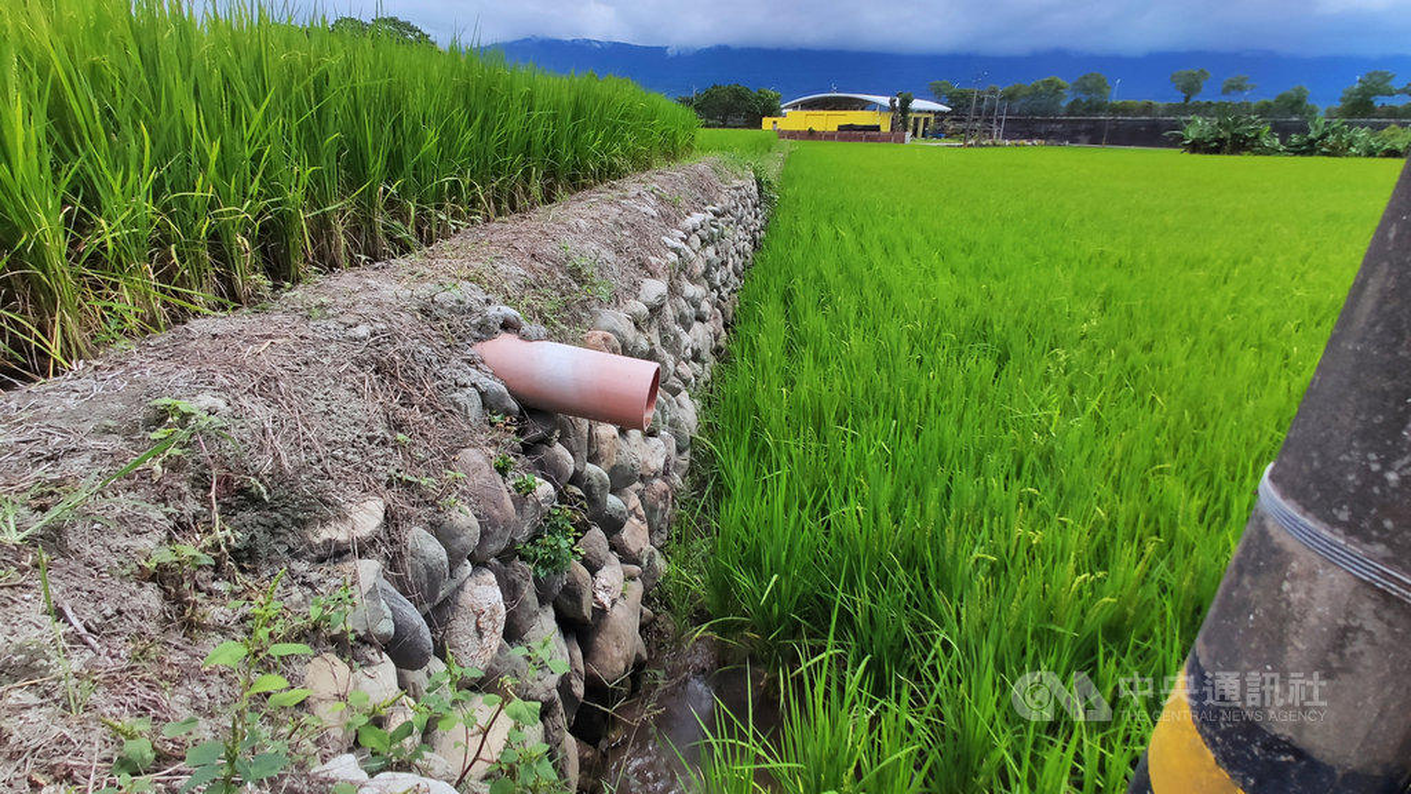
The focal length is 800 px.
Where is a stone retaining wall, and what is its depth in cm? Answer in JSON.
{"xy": [586, 474], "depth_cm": 350.7}
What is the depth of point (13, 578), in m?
1.858
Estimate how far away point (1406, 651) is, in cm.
150.5
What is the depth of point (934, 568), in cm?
346.7
